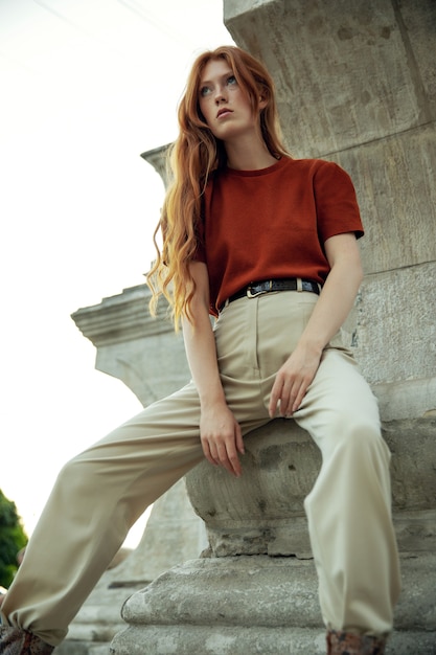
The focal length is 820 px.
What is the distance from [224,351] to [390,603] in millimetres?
854

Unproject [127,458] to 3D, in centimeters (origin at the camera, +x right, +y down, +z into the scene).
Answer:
(-22, 32, 201)

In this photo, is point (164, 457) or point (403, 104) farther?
point (403, 104)

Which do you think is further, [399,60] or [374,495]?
[399,60]

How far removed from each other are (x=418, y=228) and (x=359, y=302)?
0.98 feet

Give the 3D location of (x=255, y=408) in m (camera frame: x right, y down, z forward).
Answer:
(0.09, 0.20, 2.06)

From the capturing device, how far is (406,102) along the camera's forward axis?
255 cm

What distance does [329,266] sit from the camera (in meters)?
2.19

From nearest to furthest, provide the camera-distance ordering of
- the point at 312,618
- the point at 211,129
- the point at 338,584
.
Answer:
the point at 338,584, the point at 312,618, the point at 211,129

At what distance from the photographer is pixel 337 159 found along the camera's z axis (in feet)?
8.87

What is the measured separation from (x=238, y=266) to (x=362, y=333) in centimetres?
62

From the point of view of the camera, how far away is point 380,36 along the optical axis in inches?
97.2

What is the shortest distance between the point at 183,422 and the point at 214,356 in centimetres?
19

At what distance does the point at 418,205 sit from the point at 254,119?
619 millimetres

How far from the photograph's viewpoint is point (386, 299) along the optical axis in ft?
8.55

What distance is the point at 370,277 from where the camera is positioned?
265 cm

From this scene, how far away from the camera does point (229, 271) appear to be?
86.4 inches

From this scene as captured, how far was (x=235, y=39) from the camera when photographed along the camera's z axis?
2590 millimetres

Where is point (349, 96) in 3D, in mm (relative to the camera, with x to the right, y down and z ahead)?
(420, -735, 2617)

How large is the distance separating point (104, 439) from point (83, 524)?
21cm

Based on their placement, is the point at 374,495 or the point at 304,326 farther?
the point at 304,326

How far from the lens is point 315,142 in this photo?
2.72 m

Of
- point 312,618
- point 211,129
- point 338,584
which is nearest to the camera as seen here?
point 338,584
